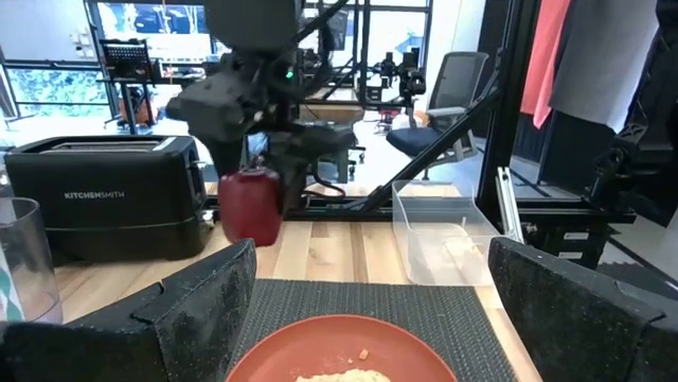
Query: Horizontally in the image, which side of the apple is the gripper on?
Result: right
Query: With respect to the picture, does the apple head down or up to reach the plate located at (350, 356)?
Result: down
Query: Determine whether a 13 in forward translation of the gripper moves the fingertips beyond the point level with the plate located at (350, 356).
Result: yes
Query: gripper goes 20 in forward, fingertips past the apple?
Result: yes
